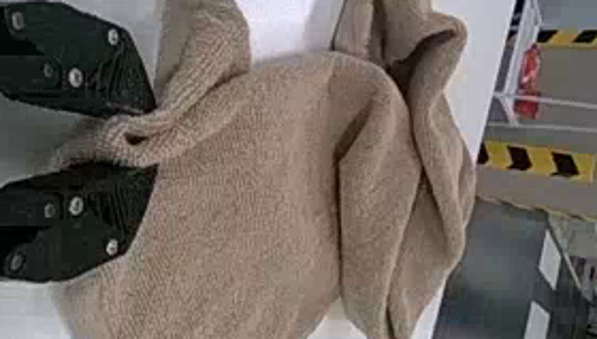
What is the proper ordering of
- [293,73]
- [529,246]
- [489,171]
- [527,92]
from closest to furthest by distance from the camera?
[293,73]
[527,92]
[489,171]
[529,246]

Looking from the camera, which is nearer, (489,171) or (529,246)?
(489,171)

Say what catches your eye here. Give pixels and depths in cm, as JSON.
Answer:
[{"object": "towel", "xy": [227, 237], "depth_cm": 26.1}]

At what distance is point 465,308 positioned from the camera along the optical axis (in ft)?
11.673

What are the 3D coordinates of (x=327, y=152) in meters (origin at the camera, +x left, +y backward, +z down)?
(-0.019, -0.310, -0.012)

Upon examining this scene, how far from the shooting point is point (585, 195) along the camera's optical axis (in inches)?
84.68

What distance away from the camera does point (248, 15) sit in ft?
0.872

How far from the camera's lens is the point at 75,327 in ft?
0.717

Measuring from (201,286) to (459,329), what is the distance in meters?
3.667

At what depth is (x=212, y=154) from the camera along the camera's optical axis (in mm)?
247

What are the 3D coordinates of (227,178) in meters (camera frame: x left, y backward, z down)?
(0.039, -0.255, 0.004)

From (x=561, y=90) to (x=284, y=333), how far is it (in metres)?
2.183

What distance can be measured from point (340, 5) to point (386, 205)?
0.472ft

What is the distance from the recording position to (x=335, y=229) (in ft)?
1.089

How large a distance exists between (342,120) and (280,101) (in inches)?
2.25

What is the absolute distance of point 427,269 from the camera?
34.2cm

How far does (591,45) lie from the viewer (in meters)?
2.048

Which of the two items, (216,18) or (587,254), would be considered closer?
(216,18)
